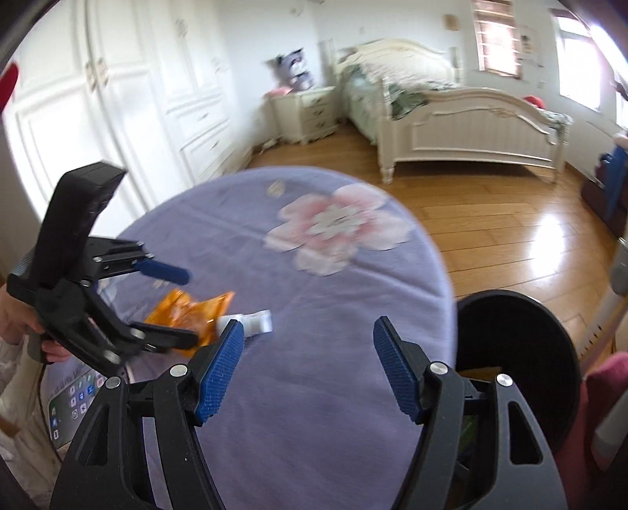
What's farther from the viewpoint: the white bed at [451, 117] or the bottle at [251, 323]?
white bed
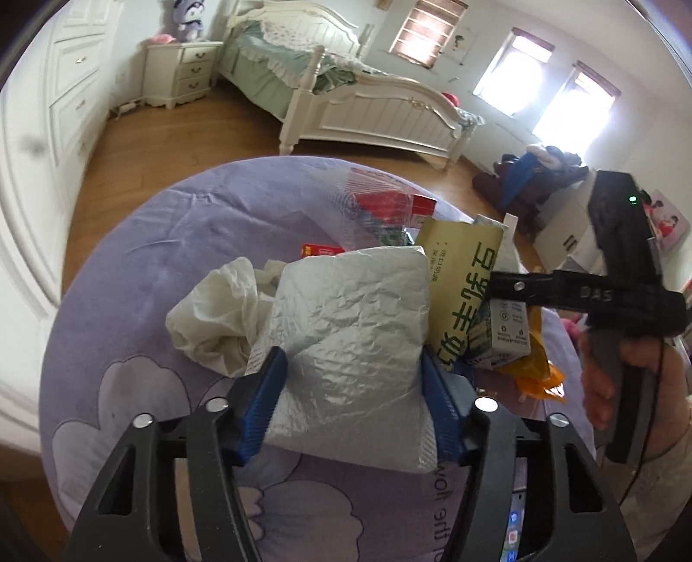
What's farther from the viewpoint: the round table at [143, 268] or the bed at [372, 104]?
bed
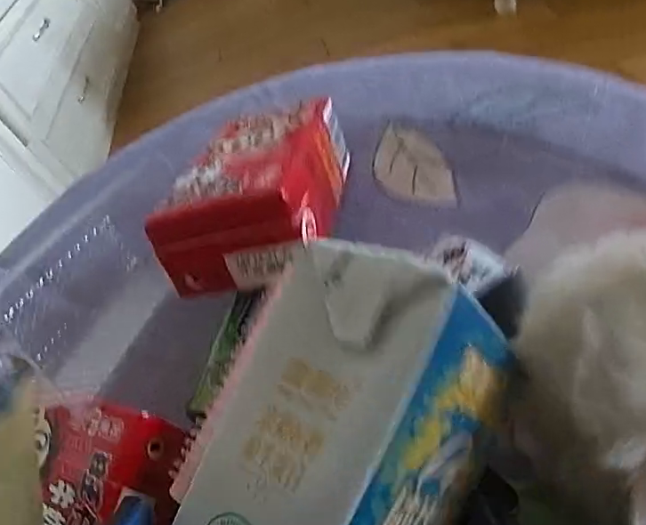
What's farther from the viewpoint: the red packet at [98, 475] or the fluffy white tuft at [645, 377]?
red packet
